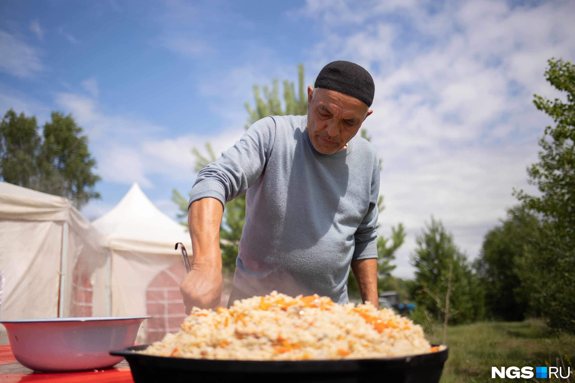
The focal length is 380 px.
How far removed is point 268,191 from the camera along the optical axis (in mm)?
1437

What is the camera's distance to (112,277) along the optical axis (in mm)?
7730

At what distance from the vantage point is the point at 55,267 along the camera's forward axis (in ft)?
18.3

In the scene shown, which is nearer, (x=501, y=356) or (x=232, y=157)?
(x=232, y=157)

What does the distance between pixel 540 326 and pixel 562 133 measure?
27.8ft

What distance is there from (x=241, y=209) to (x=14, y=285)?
14.5 feet

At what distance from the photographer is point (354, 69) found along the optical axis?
1342mm

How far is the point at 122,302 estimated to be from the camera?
308 inches

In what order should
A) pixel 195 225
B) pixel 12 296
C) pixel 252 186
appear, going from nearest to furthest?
pixel 195 225
pixel 252 186
pixel 12 296

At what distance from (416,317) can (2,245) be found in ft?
26.9

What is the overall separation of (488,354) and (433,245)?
716cm

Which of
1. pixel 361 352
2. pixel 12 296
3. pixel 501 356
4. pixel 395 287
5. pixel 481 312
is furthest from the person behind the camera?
pixel 395 287

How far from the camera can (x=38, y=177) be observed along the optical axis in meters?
23.7

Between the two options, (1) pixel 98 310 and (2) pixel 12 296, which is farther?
(1) pixel 98 310

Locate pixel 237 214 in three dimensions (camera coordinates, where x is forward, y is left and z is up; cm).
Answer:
(846, 112, -51)

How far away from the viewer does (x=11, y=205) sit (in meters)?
5.00

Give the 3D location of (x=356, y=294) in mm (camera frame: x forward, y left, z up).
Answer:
(9266, -1693, -2536)

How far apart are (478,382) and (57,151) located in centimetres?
2671

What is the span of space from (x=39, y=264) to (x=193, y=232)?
5.62 meters

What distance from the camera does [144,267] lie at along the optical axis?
7.96m

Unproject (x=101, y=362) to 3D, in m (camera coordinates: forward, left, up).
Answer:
(1.08, 0.53, -0.49)

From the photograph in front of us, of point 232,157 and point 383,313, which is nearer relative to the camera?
point 383,313

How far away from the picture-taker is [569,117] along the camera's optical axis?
6020 mm
